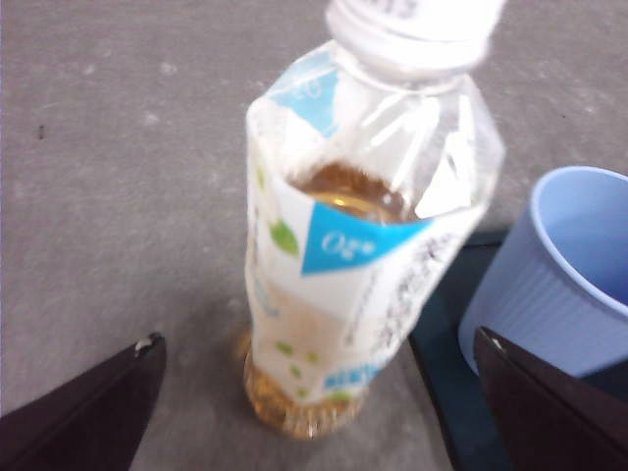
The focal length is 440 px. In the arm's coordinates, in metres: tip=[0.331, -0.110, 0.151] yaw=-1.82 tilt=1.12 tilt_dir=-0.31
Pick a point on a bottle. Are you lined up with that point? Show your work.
Bottle: at (376, 149)
Spot straight below the gripper: (324, 343)
Error right in the picture ≈ 0.006 m
Error up in the picture ≈ 0.025 m
Picture right, in the arm's axes = (cos(yaw), sin(yaw)) = (cos(-1.82), sin(-1.82)) = (-0.247, -0.969)
Picture up, in the arm's axes = (-sin(yaw), cos(yaw)) = (0.969, -0.247)
Move = error right * picture right + error up * picture up = 0.006 * (-0.247, -0.969) + 0.025 * (0.969, -0.247) = (0.023, -0.012) m
Target = tip + move = (0.331, -0.110) + (0.023, -0.012) = (0.354, -0.122) m
Length of the move = sqrt(0.023^2 + (-0.012)^2) = 0.026 m
Lined up (within 0.02 m)? 0.026 >= 0.02, so no
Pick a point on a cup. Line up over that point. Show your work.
Cup: at (552, 291)
Spot straight below the gripper: (324, 343)
Error right in the picture ≈ 0.093 m
Error up in the picture ≈ 0.042 m
Picture right, in the arm's axes = (cos(yaw), sin(yaw)) = (cos(-1.82), sin(-1.82)) = (-0.247, -0.969)
Picture up, in the arm's axes = (-sin(yaw), cos(yaw)) = (0.969, -0.247)
Move = error right * picture right + error up * picture up = 0.093 * (-0.247, -0.969) + 0.042 * (0.969, -0.247) = (0.018, -0.100) m
Target = tip + move = (0.331, -0.110) + (0.018, -0.100) = (0.349, -0.210) m
Length of the move = sqrt(0.018^2 + (-0.100)^2) = 0.102 m
Lined up before the move (within 0.02 m)? 0.102 >= 0.02, so no
